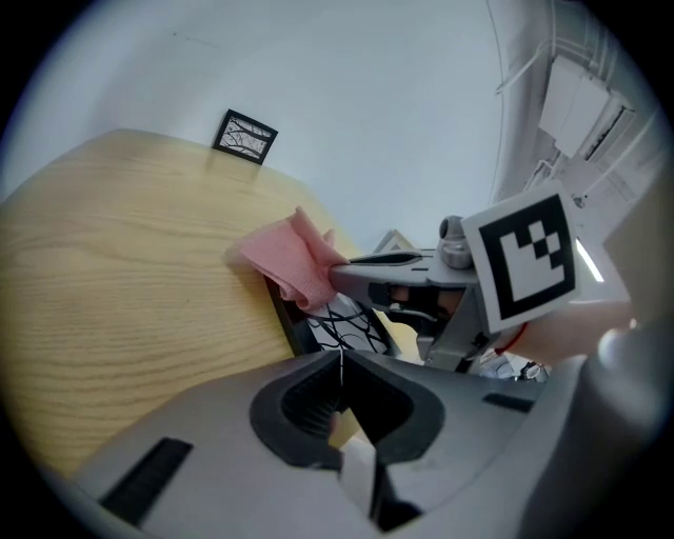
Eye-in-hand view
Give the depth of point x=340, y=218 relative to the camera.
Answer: Estimated at 743 mm.
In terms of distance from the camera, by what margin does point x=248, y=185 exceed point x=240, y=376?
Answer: Point x=248, y=185 sits 193 mm further back.
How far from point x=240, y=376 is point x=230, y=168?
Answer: 373 mm
